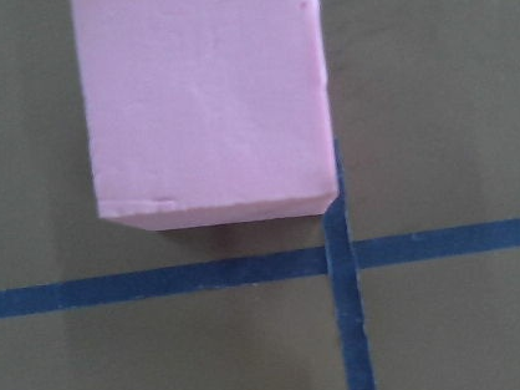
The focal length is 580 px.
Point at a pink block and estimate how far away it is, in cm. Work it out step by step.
Pixel: (203, 72)
Edge pixels: (86, 108), (325, 84)
Size in pixels = √((325 - 86)² + (108 - 84)²) = 240 px
Real size ≈ 5.7 cm
Distance = focal length · real size / size in pixels = 580 · 5.7 / 240 = 13.8 cm
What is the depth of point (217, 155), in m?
0.136
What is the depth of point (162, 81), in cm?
13.5
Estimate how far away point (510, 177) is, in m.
0.196
